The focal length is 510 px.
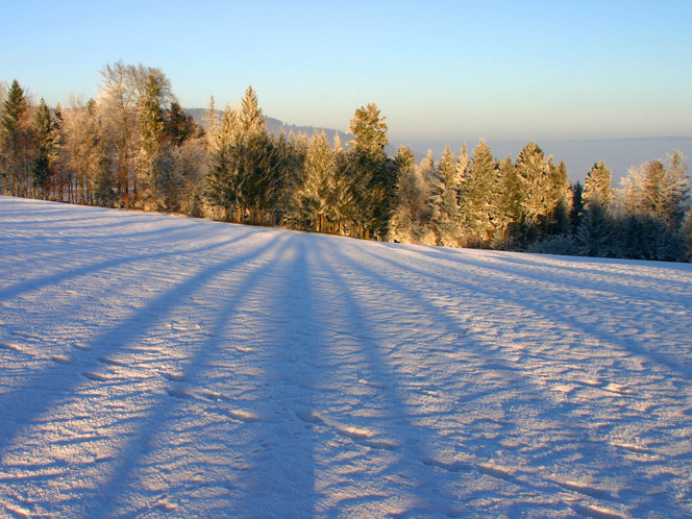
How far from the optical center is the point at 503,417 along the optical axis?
4541 mm

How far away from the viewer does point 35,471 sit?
9.72ft

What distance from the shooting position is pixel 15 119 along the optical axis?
4338 centimetres

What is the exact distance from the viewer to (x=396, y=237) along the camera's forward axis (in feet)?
188

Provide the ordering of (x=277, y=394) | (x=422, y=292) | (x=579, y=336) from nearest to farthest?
(x=277, y=394) < (x=579, y=336) < (x=422, y=292)

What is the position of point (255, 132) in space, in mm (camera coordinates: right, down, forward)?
(-6328, -8720, 34760)

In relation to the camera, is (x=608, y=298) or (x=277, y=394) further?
(x=608, y=298)

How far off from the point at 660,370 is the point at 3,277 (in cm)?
874

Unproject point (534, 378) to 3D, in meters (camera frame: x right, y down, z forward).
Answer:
(1.90, 1.24, 5.46)

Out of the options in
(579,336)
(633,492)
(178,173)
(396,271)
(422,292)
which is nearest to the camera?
(633,492)

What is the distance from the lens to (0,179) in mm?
48075

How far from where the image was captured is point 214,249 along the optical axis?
13.8 meters

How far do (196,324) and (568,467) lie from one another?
432cm

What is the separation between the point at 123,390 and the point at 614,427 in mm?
4209

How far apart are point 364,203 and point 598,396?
1536 inches

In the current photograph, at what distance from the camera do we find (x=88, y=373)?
444 cm

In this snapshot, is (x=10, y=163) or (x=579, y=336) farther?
(x=10, y=163)

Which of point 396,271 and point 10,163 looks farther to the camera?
point 10,163

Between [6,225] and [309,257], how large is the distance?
8.49 metres

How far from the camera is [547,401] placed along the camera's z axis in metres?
4.94

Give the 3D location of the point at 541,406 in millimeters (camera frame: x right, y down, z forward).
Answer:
(1741, 1344, 4804)

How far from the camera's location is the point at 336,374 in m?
5.13

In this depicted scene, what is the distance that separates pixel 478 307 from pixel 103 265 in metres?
6.81
